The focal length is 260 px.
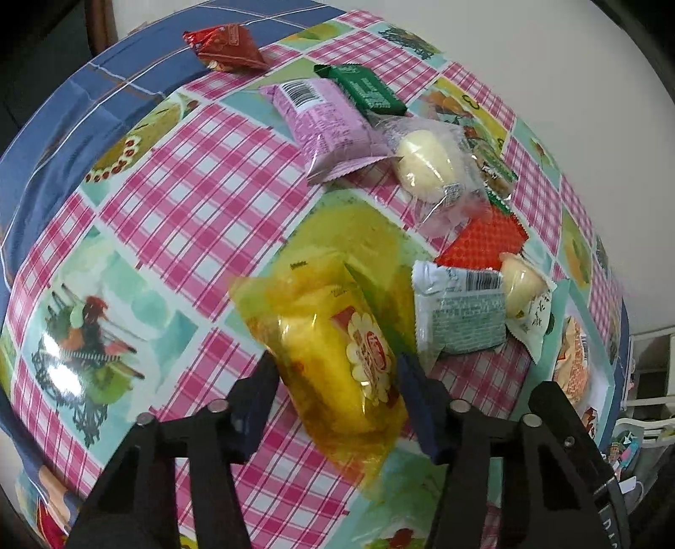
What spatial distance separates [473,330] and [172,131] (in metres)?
0.26

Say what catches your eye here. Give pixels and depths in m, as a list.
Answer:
- yellow snack pack (337, 359): 0.094 m

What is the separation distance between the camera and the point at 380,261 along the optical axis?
0.16 meters

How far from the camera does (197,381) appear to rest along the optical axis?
0.391ft

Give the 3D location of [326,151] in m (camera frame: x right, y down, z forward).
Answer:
(-0.006, -0.082, 0.138)

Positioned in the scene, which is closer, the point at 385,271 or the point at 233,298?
the point at 233,298

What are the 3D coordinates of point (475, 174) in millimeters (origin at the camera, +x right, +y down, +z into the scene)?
(98, -81, 150)

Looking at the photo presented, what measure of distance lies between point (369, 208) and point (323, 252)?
0.05 meters

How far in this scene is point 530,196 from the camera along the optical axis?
0.759 feet

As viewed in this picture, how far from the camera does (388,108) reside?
0.17m

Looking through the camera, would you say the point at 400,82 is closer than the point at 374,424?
No

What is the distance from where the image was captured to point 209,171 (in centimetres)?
14.5

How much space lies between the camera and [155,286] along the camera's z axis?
0.405ft

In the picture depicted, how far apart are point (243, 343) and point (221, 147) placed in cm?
13.4

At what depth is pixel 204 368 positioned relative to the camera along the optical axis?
0.402 ft

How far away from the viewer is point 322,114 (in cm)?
13.5

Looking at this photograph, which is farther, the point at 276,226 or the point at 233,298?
the point at 276,226

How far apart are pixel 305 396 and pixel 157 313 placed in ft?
0.31
